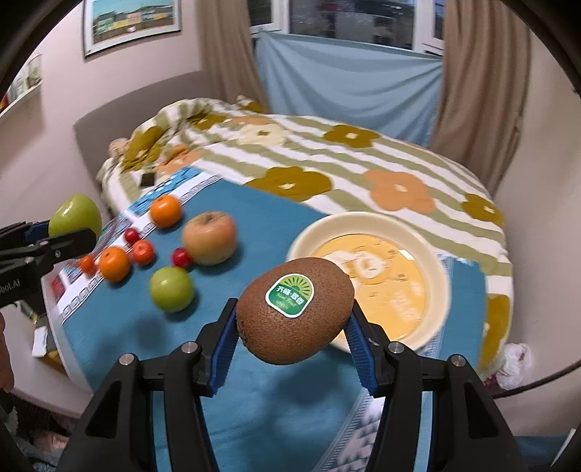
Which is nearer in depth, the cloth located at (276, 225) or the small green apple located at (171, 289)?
the small green apple

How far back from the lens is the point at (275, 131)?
about 104.5cm

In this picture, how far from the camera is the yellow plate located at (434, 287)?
about 23.7cm

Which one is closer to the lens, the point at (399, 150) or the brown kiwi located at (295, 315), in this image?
the brown kiwi located at (295, 315)

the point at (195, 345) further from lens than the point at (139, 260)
no

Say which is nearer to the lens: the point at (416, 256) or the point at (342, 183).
the point at (416, 256)

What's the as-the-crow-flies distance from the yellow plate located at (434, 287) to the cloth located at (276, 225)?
about 24.5cm

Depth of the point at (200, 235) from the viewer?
about 24.7cm

